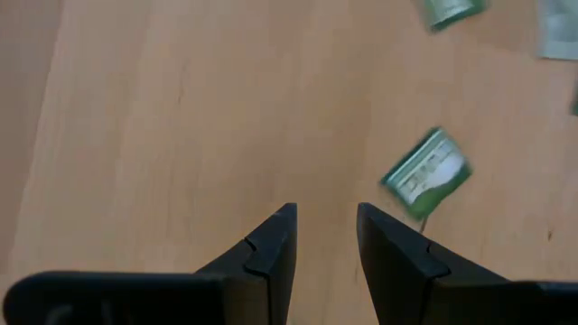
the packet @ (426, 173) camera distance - 19.2 centimeters.
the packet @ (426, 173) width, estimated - 5.3 centimeters.
